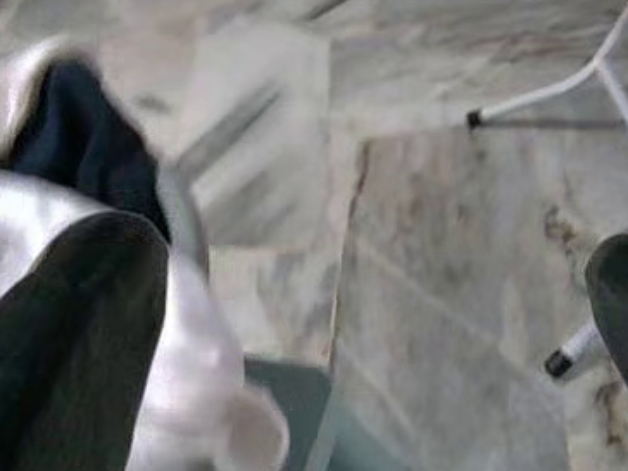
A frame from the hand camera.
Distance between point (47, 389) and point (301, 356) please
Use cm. It's about 96.8 centimetres.
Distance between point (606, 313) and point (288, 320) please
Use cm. It's about 97.5 centimetres.
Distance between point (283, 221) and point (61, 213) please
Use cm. It's about 85.7 centimetres.
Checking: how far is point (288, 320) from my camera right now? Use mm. It's 1065 millimetres away.
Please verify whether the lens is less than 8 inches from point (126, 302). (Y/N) Y
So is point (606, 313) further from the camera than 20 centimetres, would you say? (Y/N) N
